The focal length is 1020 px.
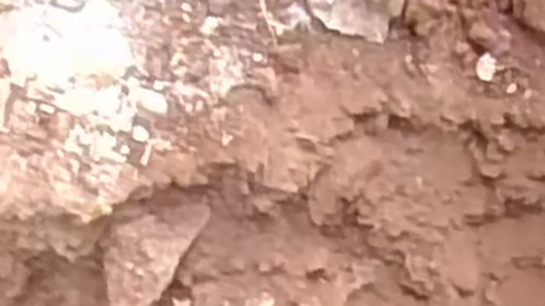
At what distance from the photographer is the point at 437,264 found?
494mm

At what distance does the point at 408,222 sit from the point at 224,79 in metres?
0.12

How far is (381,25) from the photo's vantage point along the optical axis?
44.0cm

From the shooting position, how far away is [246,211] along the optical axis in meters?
0.45

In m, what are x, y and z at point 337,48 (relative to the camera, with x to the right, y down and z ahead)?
(0.028, -0.045, 0.439)

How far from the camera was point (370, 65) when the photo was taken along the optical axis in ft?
1.45

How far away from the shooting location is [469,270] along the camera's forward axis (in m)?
0.50

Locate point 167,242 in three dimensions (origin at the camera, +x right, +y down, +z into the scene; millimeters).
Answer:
(-44, 38, 432)

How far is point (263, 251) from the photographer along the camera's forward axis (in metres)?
0.46

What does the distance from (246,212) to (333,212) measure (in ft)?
0.13

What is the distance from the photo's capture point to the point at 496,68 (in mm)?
446

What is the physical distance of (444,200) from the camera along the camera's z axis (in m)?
0.48

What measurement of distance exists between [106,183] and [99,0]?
0.09 m

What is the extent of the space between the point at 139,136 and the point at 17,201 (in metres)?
0.06

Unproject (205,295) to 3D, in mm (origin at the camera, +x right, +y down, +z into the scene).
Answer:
(-30, 64, 465)

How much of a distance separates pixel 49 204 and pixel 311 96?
11.9 cm

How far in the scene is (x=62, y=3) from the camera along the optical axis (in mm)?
440

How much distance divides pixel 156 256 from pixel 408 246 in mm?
125
